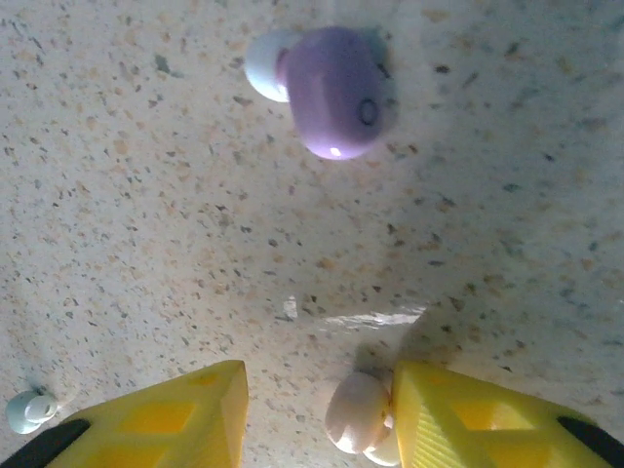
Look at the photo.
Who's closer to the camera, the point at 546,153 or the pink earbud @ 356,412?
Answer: point at 546,153
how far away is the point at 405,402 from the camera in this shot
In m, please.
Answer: 0.081
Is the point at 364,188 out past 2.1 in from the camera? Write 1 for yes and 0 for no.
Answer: 1
